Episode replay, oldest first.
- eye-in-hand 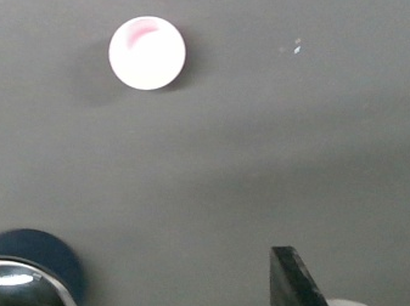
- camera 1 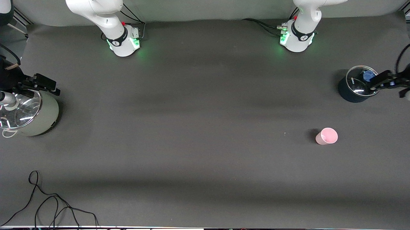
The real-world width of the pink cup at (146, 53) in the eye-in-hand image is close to 3.2 in.
